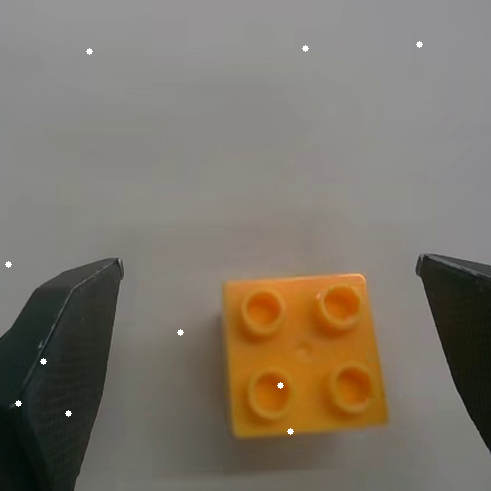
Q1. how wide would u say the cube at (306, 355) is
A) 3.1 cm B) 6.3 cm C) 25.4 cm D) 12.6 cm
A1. A) 3.1 cm

